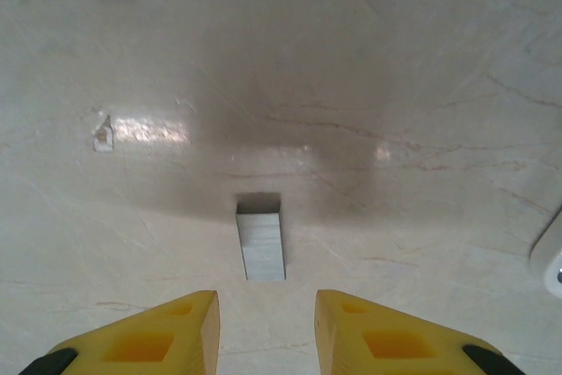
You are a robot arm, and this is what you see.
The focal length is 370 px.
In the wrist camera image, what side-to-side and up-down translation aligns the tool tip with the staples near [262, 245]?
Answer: left 0.1 centimetres / up 0.2 centimetres
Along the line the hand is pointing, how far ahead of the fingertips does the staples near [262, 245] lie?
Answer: 2.4 centimetres
